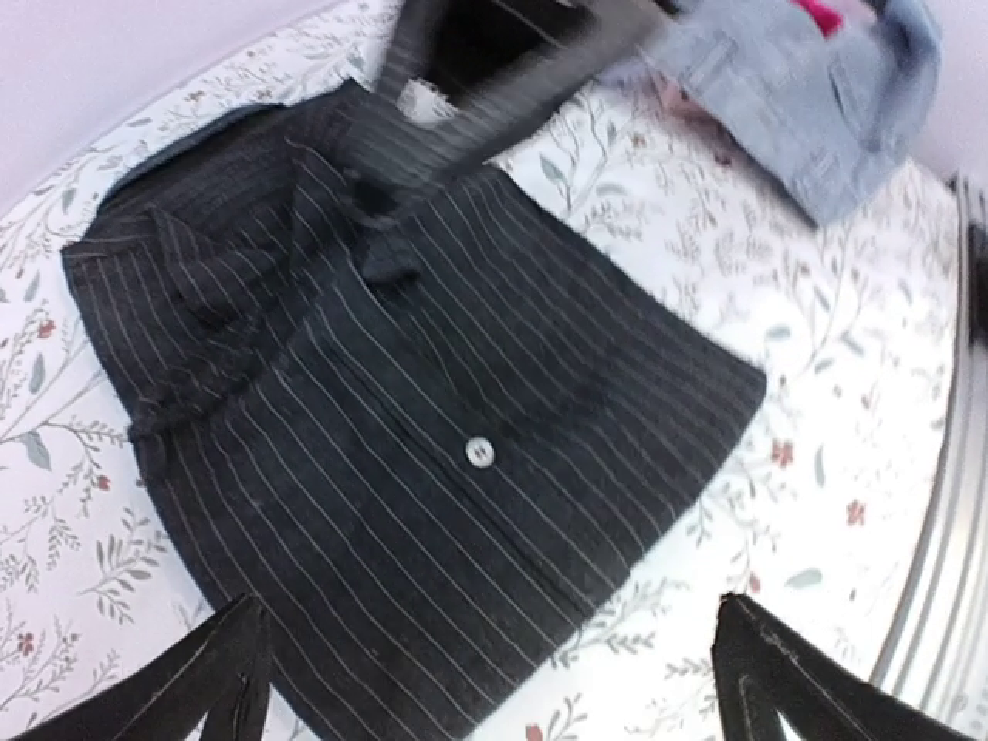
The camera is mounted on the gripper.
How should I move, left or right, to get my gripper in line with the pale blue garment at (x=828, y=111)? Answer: Right!
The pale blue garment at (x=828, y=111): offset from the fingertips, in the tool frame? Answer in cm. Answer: In the end effector's frame, the offset from the fingertips to the pale blue garment at (x=828, y=111) is 27.5 cm to the right, 12.9 cm up and 33.0 cm forward.
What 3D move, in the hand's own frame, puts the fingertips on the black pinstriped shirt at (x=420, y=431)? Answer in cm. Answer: Move the gripper 3.1 cm to the left, 3.6 cm down and 12.7 cm forward.
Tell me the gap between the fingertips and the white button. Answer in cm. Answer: 13.2 cm, roughly.
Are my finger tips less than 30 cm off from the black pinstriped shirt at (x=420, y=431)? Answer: yes
